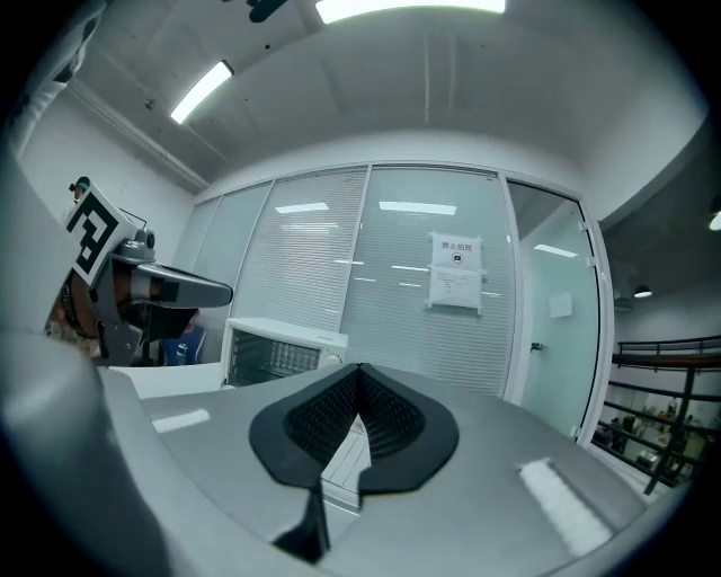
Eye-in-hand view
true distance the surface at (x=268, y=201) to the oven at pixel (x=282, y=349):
151.5 centimetres
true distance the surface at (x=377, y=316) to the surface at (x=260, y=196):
173.7 centimetres
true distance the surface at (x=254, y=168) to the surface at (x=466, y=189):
248.7 centimetres
